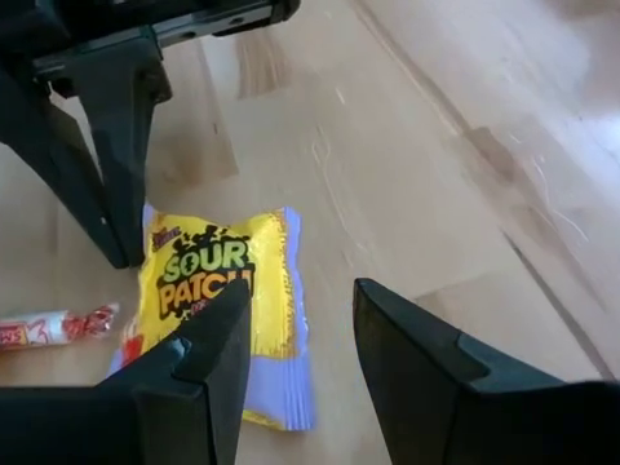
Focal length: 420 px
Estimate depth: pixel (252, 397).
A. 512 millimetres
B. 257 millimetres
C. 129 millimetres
C
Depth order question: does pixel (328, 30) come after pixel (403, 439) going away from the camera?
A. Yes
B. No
A
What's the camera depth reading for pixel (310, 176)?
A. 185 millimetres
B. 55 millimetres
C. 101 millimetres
A
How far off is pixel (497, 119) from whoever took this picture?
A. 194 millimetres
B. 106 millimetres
A
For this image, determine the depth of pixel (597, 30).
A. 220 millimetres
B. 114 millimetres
A
